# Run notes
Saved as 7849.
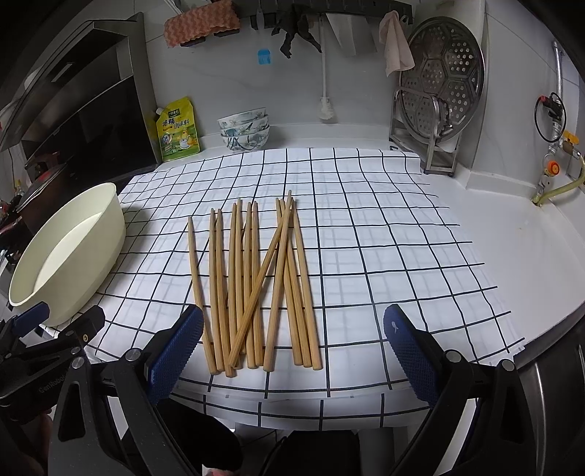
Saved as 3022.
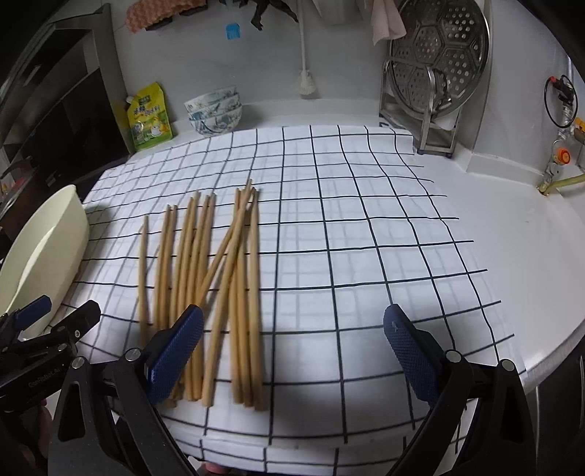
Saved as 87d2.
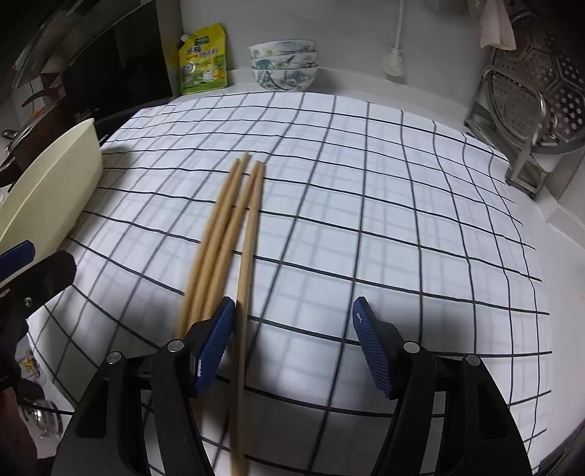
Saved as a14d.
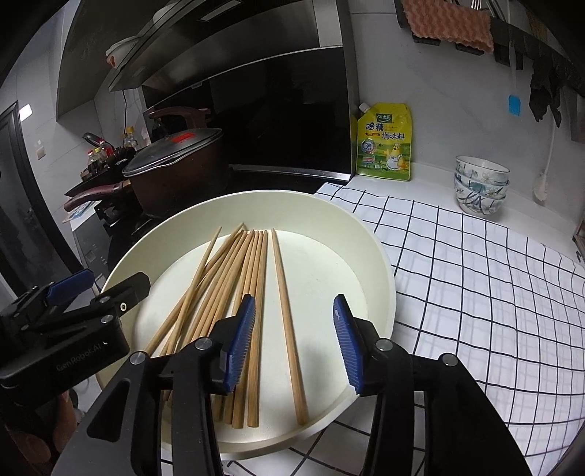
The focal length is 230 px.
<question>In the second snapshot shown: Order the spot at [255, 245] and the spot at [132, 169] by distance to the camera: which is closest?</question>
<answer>The spot at [255, 245].</answer>
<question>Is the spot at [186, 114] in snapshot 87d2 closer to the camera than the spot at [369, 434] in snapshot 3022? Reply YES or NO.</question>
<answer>NO.</answer>
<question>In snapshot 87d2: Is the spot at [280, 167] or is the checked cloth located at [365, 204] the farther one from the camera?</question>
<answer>The spot at [280, 167].</answer>
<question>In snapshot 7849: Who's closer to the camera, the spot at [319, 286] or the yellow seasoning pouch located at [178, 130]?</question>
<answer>The spot at [319, 286].</answer>
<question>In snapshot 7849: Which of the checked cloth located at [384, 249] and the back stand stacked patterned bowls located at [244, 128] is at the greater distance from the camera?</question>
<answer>The back stand stacked patterned bowls.</answer>
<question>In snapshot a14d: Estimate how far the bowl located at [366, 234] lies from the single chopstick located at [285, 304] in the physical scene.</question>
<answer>100mm.</answer>
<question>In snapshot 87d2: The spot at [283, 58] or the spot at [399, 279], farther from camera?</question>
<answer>The spot at [283, 58].</answer>
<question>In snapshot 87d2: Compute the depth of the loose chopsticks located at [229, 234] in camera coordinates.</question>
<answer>149mm.</answer>
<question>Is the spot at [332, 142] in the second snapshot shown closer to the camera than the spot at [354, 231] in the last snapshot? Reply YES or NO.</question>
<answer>NO.</answer>
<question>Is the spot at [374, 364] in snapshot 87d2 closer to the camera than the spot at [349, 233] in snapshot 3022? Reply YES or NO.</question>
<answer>YES.</answer>
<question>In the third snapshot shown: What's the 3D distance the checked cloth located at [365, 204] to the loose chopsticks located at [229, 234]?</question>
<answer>107mm.</answer>
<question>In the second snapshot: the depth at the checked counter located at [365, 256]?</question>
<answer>198mm.</answer>
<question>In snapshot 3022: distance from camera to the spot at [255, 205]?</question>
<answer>250mm.</answer>
